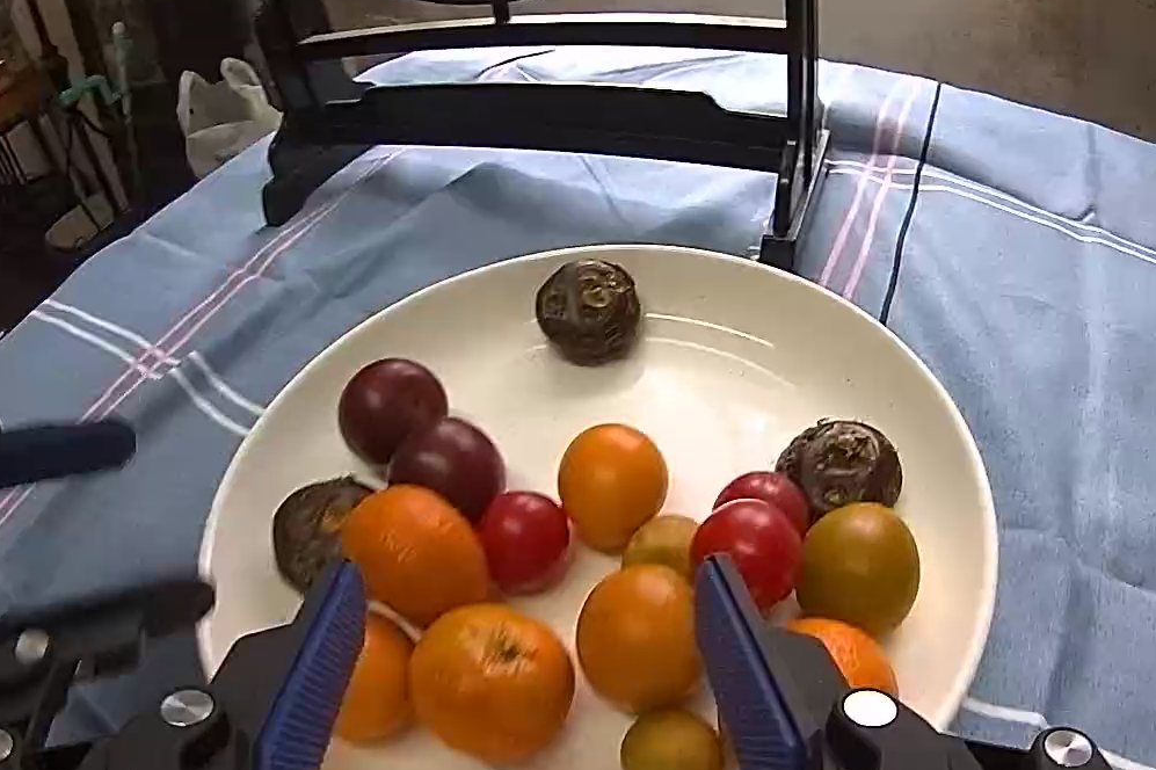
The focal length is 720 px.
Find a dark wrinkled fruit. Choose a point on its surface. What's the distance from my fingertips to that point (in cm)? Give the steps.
Where the fingertips would meet: pixel (538, 585), depth ~ 12.9 cm
Dark wrinkled fruit: pixel (588, 313), depth ~ 28.3 cm
Ahead = object depth - fingertip depth = 28.3 - 12.9 = 15.4 cm
Right of the fingertips ~ 2.1 cm
Down from the fingertips ~ -6.6 cm
Distance = sqrt(ahead**2 + right**2 + down**2) = sqrt(15.4**2 + 2.1**2 + (-6.6)**2) = 16.9 cm
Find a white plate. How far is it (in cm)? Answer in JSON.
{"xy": [743, 355], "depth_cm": 27.4}
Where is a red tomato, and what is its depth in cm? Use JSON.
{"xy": [762, 543], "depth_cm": 17.4}
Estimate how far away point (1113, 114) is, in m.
0.681
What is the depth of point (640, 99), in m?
0.370
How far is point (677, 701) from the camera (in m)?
0.166
